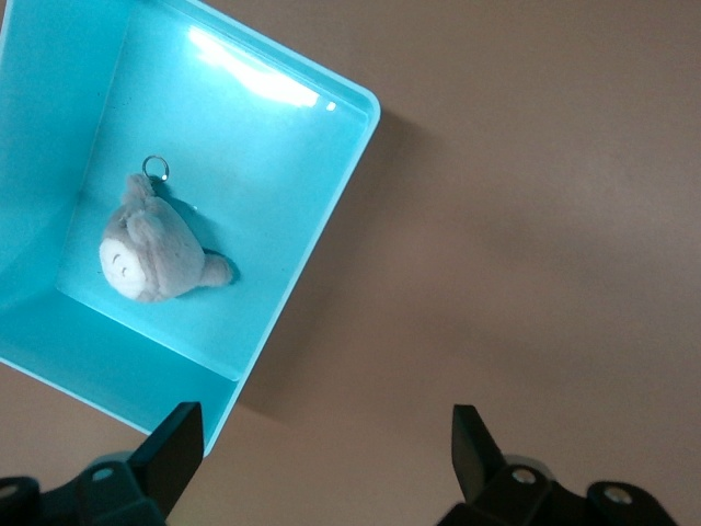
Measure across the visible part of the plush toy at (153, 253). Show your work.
Real span ≈ 8.0 cm
Edge pixels: (116, 289), (185, 223)
Span in the image = sqrt((185 - 116)^2 + (289 - 223)^2) = 95 px
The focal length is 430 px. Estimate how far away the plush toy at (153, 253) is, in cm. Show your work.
Depth = focal length * real span / span in the image = 430 * 8.0 / 95 = 36.2 cm
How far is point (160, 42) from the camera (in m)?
0.36
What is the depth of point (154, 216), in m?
0.34
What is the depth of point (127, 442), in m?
0.49
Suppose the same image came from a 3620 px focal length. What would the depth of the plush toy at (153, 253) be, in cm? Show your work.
Depth = focal length * real span / span in the image = 3620 * 8.0 / 95 = 304.8 cm
